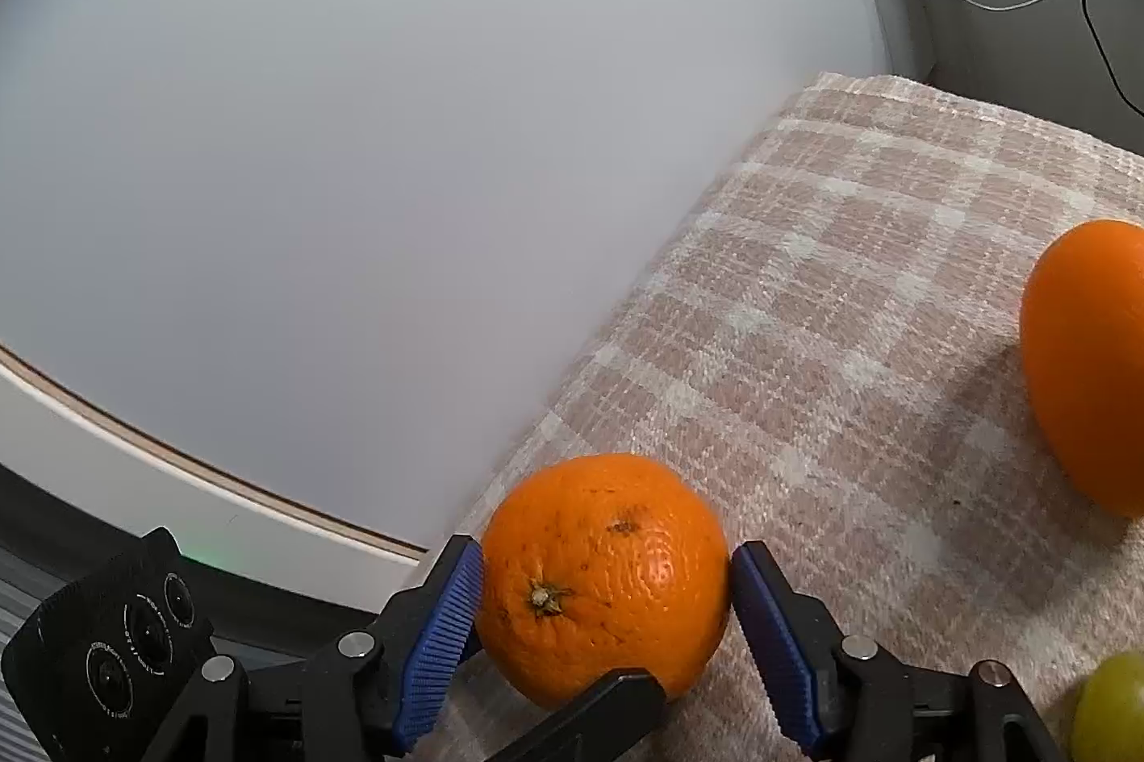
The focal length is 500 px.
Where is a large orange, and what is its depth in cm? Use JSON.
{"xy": [605, 558], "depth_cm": 10.4}
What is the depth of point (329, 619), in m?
0.212
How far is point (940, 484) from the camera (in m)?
0.115
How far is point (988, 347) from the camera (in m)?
0.119
